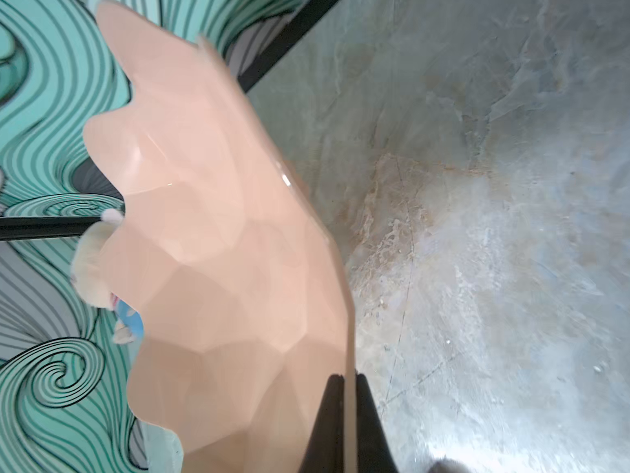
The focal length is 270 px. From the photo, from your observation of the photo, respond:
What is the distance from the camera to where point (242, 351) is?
0.197 m

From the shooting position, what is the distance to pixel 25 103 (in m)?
0.322

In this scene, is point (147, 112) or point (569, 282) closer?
point (569, 282)

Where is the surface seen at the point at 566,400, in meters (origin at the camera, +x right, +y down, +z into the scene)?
(0.136, 0.083, 0.135)

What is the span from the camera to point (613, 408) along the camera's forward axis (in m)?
0.122

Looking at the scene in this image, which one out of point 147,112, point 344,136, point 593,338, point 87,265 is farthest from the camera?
point 87,265

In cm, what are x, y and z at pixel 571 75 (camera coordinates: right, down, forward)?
(12.9, -7.6, 12.3)

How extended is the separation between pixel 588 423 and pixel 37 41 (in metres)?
0.469

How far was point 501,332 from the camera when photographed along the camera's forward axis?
0.153 meters

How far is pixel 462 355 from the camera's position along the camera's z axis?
0.169 metres

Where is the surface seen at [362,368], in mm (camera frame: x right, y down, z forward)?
(40, 100, 221)

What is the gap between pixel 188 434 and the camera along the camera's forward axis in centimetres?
19.8

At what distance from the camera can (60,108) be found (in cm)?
33.7

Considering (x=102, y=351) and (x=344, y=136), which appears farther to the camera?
(x=102, y=351)

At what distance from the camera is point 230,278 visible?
0.200m

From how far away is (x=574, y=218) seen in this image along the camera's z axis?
127 mm

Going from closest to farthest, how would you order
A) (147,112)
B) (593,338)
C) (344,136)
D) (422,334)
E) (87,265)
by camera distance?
(593,338)
(147,112)
(422,334)
(344,136)
(87,265)

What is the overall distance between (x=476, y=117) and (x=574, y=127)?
1.88 inches

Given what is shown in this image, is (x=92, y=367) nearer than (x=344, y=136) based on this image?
No

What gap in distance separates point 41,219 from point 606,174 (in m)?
0.804

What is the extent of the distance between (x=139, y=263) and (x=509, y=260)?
255 mm

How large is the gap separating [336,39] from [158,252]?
8.14 inches

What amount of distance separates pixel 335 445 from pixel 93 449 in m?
0.738
